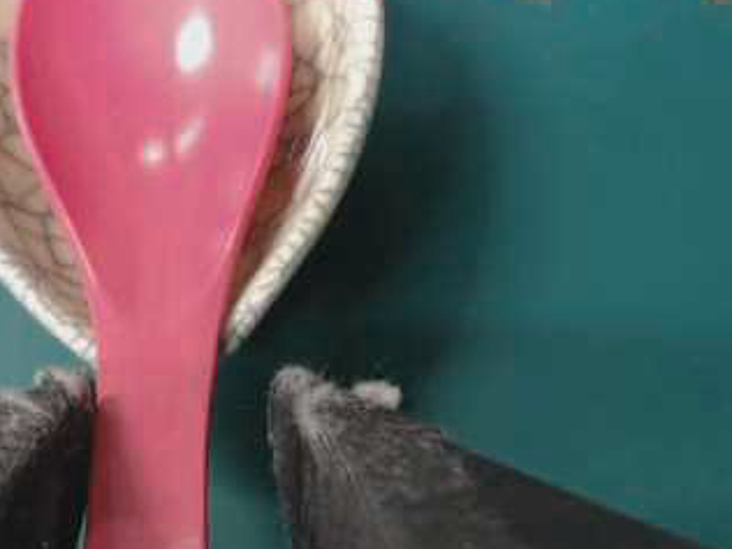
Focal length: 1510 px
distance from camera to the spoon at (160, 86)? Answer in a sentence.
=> Its depth is about 20.2cm.
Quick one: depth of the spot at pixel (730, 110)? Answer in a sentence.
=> I'd say 22.4cm.
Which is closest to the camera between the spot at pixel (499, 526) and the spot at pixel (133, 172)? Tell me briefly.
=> Closer: the spot at pixel (499, 526)
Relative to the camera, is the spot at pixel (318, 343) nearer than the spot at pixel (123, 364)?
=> no
